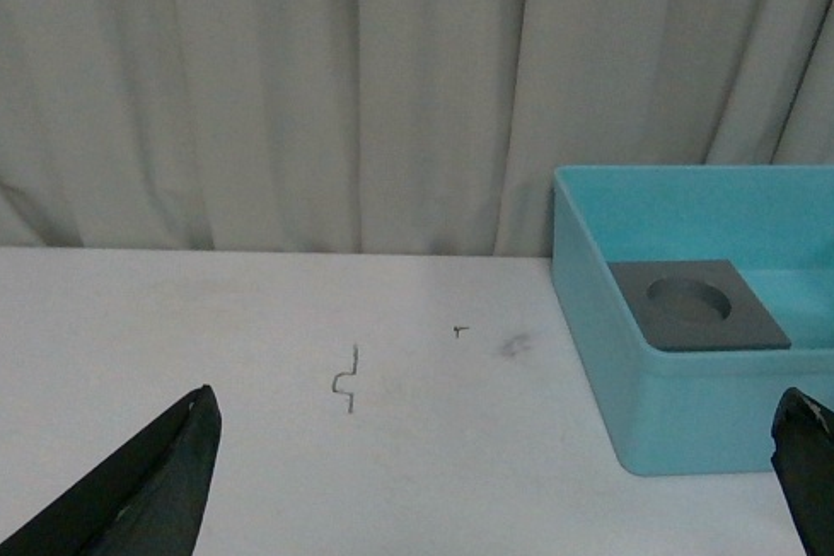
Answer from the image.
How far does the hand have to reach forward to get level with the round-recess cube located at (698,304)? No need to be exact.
28 cm
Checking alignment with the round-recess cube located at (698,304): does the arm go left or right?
right
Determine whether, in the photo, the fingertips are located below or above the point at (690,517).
above
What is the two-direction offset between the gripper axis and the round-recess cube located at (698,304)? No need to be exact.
right: 17 cm / down: 18 cm
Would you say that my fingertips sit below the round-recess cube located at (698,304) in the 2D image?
yes
